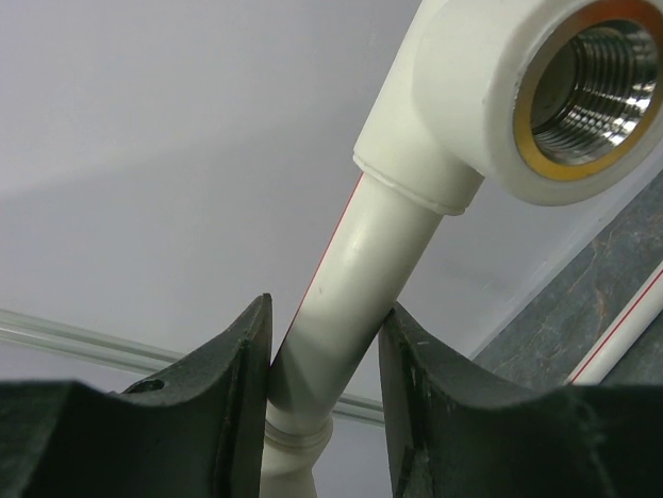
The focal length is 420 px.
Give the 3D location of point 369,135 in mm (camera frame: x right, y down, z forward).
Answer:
(10, -28, 104)

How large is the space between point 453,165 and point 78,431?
0.284ft

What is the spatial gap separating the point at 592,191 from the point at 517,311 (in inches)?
21.45

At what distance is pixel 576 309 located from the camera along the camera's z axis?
492 millimetres

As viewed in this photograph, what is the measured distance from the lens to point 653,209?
1.449ft

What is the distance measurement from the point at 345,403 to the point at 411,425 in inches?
25.96

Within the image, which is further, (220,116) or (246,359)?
(220,116)

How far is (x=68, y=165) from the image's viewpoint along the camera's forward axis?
0.454m

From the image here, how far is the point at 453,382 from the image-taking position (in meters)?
0.074

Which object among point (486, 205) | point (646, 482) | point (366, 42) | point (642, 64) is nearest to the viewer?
point (646, 482)

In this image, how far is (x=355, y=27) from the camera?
0.384 m

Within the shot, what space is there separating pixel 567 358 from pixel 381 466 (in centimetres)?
34.5

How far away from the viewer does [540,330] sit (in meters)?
0.531

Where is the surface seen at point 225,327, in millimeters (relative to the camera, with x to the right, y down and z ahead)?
(-155, 114, 608)

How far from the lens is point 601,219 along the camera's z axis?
499mm

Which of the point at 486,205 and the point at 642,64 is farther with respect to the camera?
the point at 486,205

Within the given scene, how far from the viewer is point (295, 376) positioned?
125 mm

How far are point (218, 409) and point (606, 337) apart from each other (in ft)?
1.553

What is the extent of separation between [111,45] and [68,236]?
0.242 metres

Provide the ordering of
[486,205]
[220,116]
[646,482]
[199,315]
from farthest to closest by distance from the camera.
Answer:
[199,315]
[486,205]
[220,116]
[646,482]

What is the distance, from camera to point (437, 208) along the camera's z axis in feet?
0.334

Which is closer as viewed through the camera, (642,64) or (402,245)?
(642,64)

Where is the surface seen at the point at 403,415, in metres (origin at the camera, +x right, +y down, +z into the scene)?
(0.015, 0.036, 0.088)
